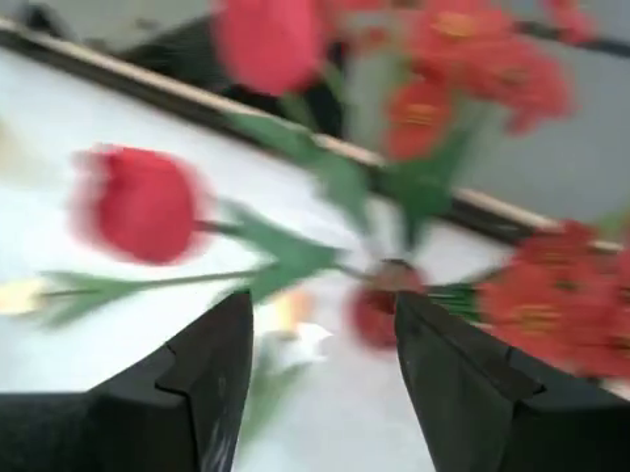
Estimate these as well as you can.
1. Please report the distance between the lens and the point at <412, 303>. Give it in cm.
Somewhere near 9.9 cm.
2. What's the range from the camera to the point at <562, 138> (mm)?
Depth: 1442 mm.
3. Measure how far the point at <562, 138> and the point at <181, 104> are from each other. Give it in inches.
approx 53.1 in
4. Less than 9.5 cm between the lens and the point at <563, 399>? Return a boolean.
True
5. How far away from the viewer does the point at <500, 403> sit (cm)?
Maybe 6.4 cm.
